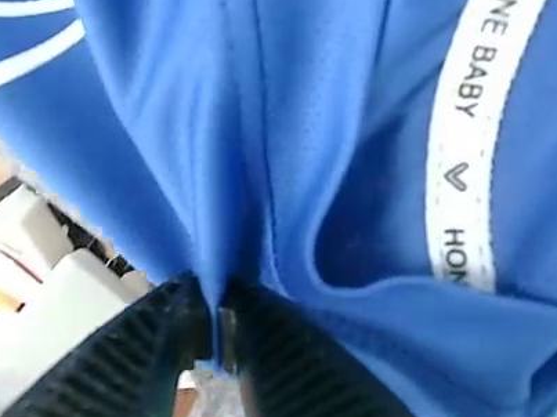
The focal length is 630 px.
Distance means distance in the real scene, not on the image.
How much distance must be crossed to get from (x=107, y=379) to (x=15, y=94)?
7.5cm

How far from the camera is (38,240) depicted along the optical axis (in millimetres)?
211

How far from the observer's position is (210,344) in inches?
5.12

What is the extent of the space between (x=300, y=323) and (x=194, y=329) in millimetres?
23

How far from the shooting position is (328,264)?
13.7cm

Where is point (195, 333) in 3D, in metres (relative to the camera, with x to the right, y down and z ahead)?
(-0.017, 0.025, 0.125)

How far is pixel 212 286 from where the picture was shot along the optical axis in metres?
0.130

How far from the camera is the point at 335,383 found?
99mm

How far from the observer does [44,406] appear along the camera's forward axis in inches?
3.61

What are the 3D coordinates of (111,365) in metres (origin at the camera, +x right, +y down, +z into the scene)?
(-0.027, 0.026, 0.102)

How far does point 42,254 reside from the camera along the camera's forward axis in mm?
212

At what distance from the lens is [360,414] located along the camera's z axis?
9.3 centimetres

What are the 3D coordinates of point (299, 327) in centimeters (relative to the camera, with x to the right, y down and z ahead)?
(0.4, 2.2, 11.4)

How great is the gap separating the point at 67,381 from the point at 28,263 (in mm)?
132

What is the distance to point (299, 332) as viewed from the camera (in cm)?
11.2
